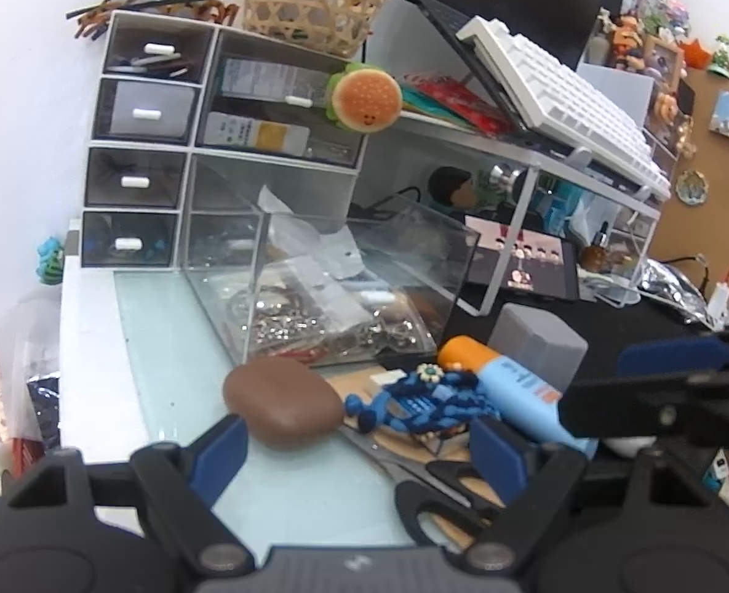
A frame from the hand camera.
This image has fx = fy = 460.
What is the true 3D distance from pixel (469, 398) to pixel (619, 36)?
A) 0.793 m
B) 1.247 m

A

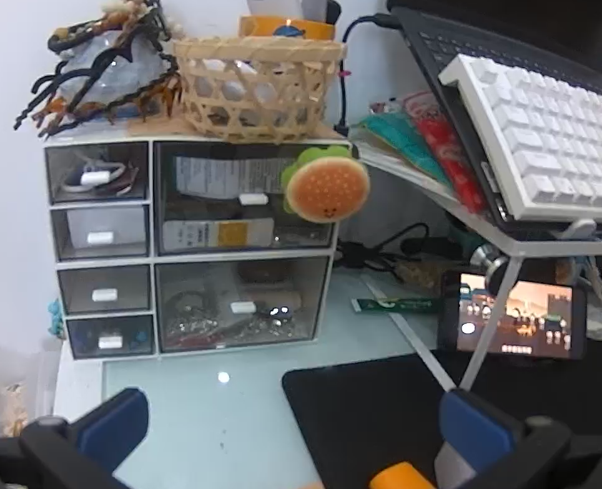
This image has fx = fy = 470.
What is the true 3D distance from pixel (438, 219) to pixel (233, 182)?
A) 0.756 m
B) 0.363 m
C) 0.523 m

B

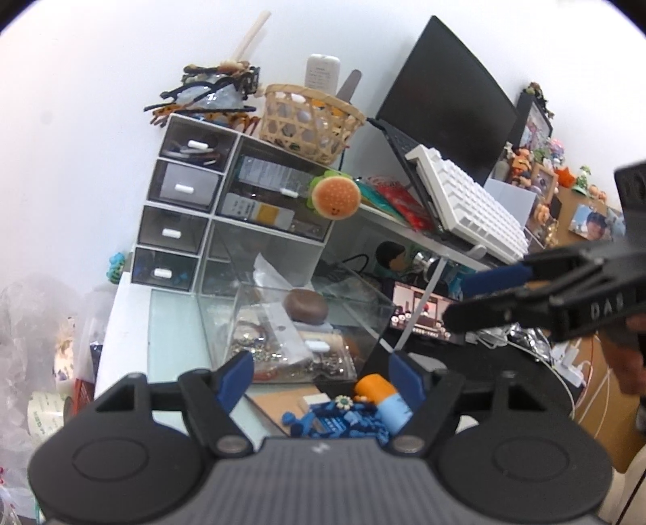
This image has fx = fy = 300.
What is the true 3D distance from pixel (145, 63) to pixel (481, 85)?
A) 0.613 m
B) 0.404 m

A

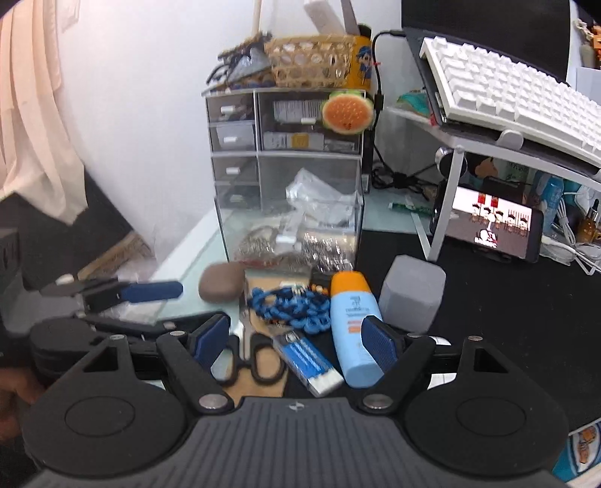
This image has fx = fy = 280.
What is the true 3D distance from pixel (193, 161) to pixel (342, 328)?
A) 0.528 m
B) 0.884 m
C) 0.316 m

A

